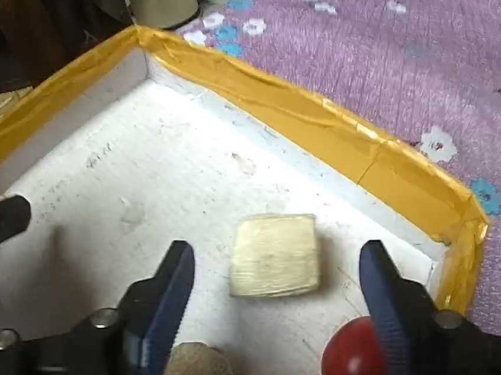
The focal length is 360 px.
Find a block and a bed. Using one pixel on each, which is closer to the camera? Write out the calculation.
Block: at (275, 263), depth ≈ 13.6 cm
Bed: at (485, 51), depth ≈ 25.3 cm
Depths: 13.6 < 25.3
Closer to the camera: block
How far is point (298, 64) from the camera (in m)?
0.239
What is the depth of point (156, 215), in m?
0.170
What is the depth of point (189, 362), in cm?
11.1
